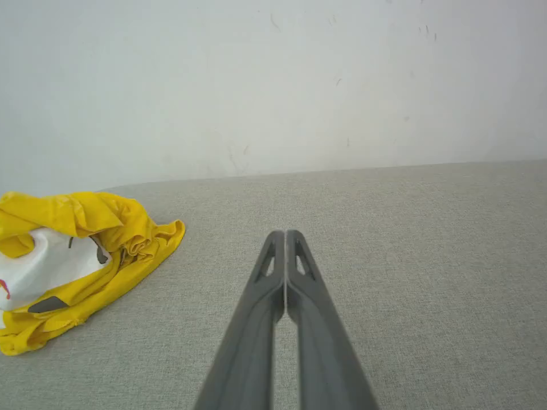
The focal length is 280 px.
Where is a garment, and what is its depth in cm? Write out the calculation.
Pixel: (66, 265)
Edges: (82, 192), (82, 322)
Apparent size = 322 − 192 = 130 px
True size ≈ 11.9 cm
Depth = focal length × true size / apparent size = 280 × 11.9 / 130 = 25.6 cm
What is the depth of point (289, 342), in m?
0.22
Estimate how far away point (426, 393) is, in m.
0.19
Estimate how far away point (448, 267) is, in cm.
27.4
